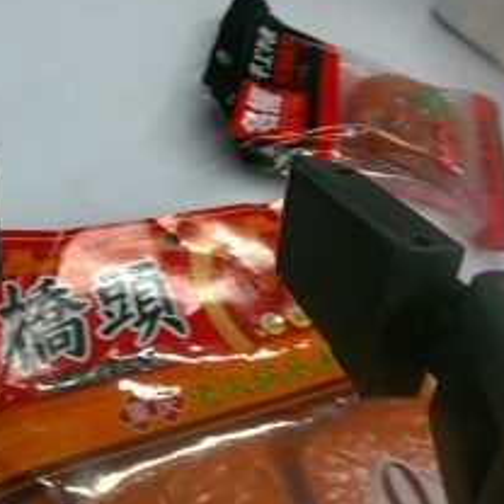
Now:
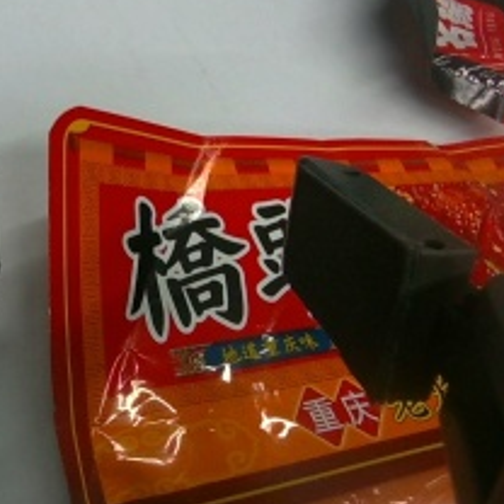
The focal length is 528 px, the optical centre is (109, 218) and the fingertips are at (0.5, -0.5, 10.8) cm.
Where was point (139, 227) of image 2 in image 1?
[8, 301]
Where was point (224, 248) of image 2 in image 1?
[72, 307]
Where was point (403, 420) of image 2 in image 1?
[198, 409]
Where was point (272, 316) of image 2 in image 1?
[109, 349]
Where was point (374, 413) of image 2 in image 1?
[179, 407]
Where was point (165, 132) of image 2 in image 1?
[27, 233]
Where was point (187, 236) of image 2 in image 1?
[45, 302]
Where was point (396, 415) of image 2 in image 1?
[194, 406]
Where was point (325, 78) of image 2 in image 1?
[167, 169]
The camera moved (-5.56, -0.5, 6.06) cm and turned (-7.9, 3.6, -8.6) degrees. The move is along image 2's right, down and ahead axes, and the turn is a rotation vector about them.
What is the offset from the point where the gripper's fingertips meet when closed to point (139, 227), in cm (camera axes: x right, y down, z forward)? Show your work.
Same point in image 1: (8, 301)
Lens distortion: small
Without the rotation = (8, 301) rotated by (7.9, -3.6, 8.6) degrees = (-32, 210)
Parallax in x = -32 - 139 = -171 px
Pixels from centre = -32 - 109 = -141 px
Depth = (focal length · move right - pixels from centre · move ahead) / parallax = (528 · (-5.56) - (-141) · 6.06) / (-171) = (-2935.68 - (-854.46)) / (-171) = -2081.22 / (-171) = 12.2 cm
Right of the camera = (x - centre x) · depth / focal length = (139 - 109) · 12.2 / 528 = 0.7 cm
Down from the camera = (y - centre y) · depth / focal length = (227 - 218) · 12.2 / 528 = 0.2 cm
From the fingertips = (right, down, depth) - fingertips = (0.7, 0.2, 12.2) - (0.5, -0.5, 10.8) = (0.2, 0.7, 1.4) cm
Between the fingers? maybe
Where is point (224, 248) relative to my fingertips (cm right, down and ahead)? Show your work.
Same point in image 1: (72, 307)
Lens distortion: small
Without the rotation = (72, 307) rotated by (7.9, -3.6, 8.6) degrees = (32, 225)
Parallax in x = 32 - 224 = -192 px
Pixels from centre = 32 - 109 = -77 px
Depth = (focal length · move right - pixels from centre · move ahead) / parallax = (528 · (-5.56) - (-77) · 6.06) / (-192) = (-2935.68 - (-466.62)) / (-192) = -2469.06 / (-192) = 12.9 cm
Right of the camera = (x - centre x) · depth / focal length = (224 - 109) · 12.9 / 528 = 2.8 cm
Down from the camera = (y - centre y) · depth / focal length = (248 - 218) · 12.9 / 528 = 0.7 cm
From the fingertips = (right, down, depth) - fingertips = (2.8, 0.7, 12.9) - (0.5, -0.5, 10.8) = (2.3, 1.2, 2.1) cm
Between the fingers? no
